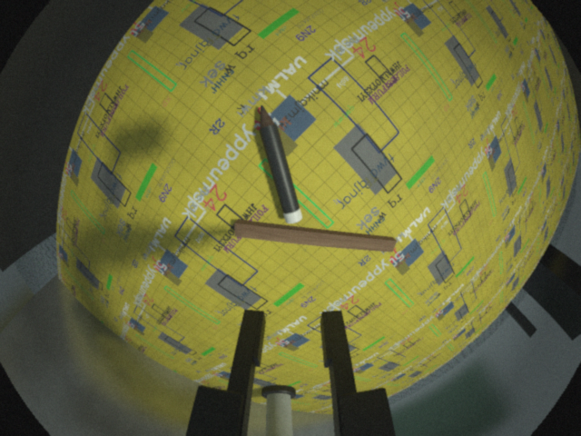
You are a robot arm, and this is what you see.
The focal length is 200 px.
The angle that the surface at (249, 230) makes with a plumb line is 89 degrees.
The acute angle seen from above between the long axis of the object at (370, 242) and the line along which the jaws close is 8 degrees.
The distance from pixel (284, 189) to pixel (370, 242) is 12 centimeters.
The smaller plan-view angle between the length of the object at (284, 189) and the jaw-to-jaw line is 75 degrees.
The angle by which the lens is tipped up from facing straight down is 22 degrees.
